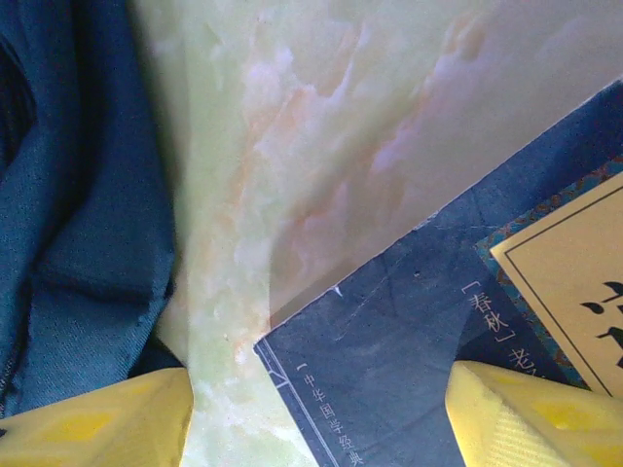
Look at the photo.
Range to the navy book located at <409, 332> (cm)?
10.1 centimeters
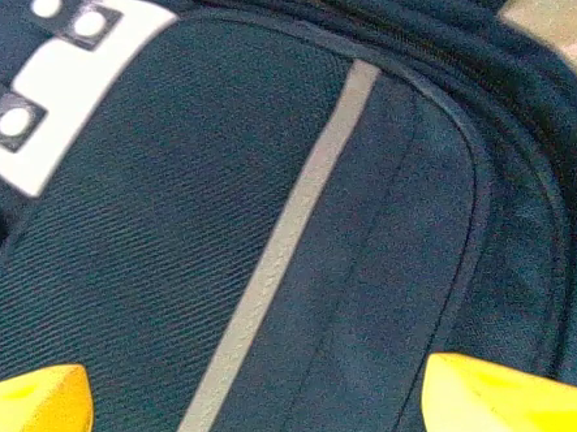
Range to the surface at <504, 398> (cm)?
7.6 centimeters
